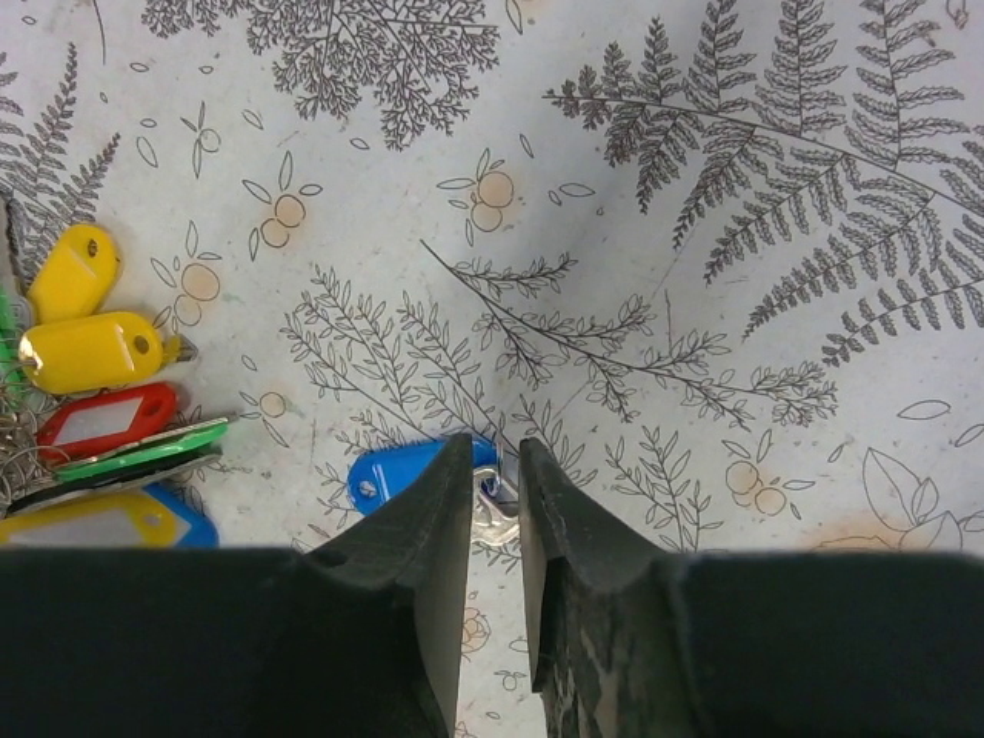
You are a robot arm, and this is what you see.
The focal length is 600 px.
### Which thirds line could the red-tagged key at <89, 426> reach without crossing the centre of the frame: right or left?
left

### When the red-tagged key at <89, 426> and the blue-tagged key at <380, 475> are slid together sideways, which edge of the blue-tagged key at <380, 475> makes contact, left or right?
left

